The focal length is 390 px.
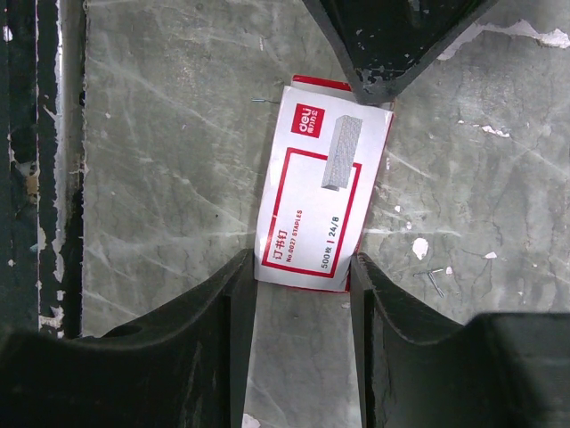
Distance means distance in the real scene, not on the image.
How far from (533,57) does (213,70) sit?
0.385 feet

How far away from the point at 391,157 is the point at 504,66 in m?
0.053

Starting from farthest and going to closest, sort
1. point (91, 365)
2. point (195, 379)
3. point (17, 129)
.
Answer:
point (17, 129)
point (195, 379)
point (91, 365)

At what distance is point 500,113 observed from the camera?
0.450 feet

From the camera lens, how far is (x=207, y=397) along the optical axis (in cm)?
7.9

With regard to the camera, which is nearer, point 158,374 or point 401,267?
point 158,374

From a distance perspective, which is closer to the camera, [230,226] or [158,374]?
[158,374]

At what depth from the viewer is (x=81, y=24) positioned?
14.6 centimetres

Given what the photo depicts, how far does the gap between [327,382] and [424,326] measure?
10.5 centimetres

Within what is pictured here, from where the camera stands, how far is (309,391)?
16.5 cm

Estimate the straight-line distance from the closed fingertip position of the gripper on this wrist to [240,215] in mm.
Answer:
31

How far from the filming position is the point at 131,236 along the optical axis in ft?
0.522

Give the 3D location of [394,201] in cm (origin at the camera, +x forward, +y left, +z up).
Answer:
(14.7, -4.3, 0.5)

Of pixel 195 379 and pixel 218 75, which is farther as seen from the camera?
pixel 218 75

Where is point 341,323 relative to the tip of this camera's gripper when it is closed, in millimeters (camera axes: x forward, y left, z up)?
(9, -15, -27)

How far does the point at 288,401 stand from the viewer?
0.548 feet

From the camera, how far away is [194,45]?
143 millimetres

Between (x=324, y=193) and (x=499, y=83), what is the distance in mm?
77

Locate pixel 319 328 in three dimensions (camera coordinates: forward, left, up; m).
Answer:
(0.159, -0.015, -0.047)

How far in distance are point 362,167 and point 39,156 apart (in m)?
0.123

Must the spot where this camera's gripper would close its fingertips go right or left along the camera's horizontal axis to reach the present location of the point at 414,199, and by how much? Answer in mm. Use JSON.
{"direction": "right", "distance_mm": 42}

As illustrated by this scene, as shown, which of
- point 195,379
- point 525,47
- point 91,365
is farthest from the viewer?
point 525,47

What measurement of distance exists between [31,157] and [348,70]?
12.5cm

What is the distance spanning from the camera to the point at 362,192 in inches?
5.28

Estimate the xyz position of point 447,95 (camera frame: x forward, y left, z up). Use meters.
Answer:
(0.138, -0.060, 0.044)

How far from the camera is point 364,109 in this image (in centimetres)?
12.9

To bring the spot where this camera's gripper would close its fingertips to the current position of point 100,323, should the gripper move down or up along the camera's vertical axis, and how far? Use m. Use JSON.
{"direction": "down", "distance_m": 0.027}
